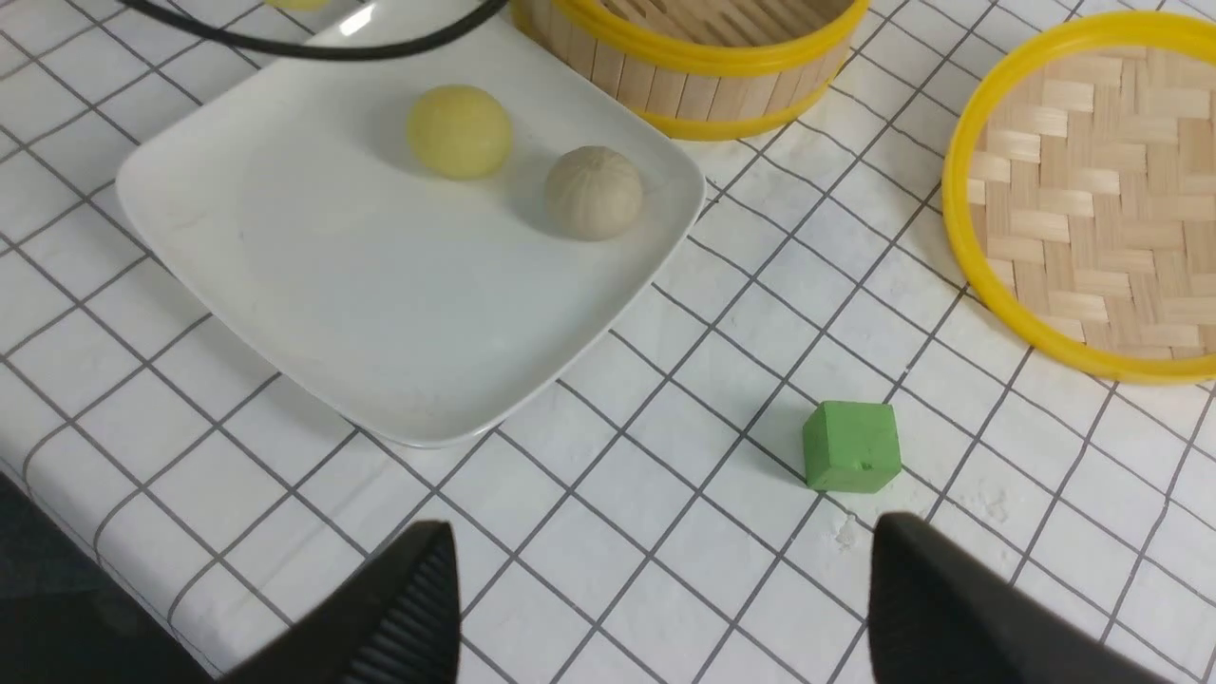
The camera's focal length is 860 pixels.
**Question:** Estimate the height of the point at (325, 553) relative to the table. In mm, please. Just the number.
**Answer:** 0

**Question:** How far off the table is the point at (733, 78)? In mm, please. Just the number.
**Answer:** 49

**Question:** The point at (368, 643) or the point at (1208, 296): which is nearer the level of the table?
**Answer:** point at (1208, 296)

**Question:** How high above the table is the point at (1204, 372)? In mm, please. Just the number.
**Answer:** 17

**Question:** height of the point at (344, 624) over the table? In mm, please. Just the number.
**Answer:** 292

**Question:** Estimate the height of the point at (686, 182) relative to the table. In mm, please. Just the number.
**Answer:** 19

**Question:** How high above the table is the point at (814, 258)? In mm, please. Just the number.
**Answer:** 0

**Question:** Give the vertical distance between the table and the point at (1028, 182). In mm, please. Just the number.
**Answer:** 23

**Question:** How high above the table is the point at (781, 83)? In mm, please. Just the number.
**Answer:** 39

